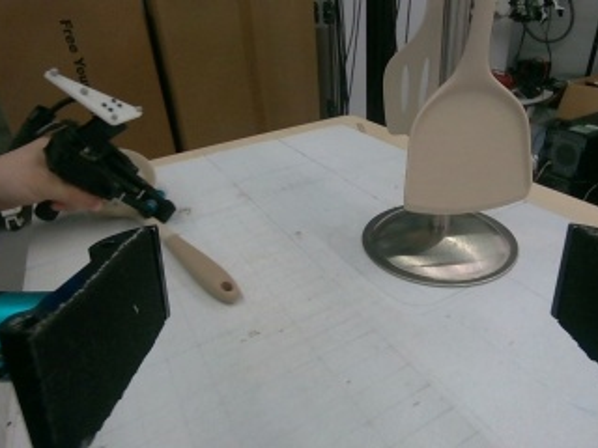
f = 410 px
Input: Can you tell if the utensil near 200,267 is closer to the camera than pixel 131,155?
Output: yes
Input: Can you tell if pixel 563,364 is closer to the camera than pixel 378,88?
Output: yes
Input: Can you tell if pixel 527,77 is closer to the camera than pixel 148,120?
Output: no
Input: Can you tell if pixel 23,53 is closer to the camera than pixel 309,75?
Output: yes
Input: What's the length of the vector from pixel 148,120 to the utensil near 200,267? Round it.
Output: approx. 1.7 meters
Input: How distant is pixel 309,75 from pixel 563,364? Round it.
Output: approx. 2.0 meters
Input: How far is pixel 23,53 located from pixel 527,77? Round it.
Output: approx. 3.0 meters
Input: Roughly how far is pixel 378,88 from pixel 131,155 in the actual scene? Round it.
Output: approx. 1.2 meters
